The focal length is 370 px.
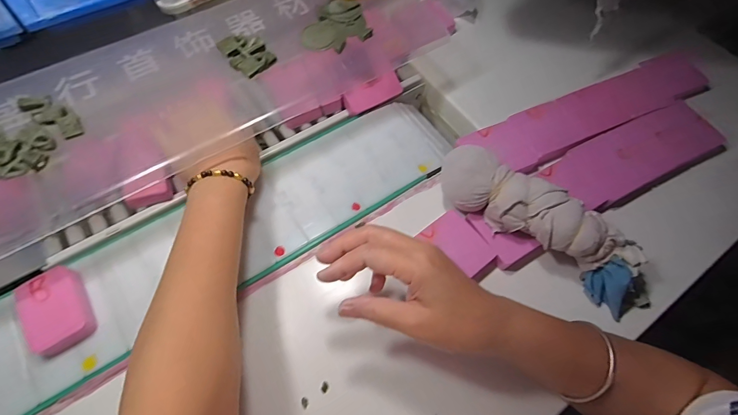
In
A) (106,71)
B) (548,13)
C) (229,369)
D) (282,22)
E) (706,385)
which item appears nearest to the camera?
(229,369)

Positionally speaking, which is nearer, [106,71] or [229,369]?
[229,369]

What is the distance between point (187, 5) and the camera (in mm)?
402

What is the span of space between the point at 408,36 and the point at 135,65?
0.362 m

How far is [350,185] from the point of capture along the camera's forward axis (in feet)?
1.412

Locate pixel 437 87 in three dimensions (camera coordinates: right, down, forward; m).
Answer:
(0.098, -0.173, 0.536)

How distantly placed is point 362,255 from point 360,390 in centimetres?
15.0

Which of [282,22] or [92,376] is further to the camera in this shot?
[282,22]

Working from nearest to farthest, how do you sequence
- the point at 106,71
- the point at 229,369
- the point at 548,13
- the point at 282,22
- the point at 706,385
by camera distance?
the point at 229,369 < the point at 706,385 < the point at 106,71 < the point at 282,22 < the point at 548,13

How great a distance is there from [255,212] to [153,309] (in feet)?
0.537

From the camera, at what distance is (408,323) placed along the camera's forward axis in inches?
10.44

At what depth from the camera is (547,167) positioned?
1.460 ft

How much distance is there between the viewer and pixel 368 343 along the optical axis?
360mm

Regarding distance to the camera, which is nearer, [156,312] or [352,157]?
[156,312]

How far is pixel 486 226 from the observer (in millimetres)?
399

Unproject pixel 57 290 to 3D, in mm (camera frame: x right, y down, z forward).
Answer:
(-289, 77, 347)

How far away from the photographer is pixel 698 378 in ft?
1.005

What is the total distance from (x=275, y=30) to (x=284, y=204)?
0.193 metres

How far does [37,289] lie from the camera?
0.343 metres

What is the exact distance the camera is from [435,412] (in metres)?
0.337

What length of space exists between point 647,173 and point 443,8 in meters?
0.369

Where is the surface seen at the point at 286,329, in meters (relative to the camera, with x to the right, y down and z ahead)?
(-0.079, 0.118, 0.361)

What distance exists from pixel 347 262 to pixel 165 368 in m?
0.133
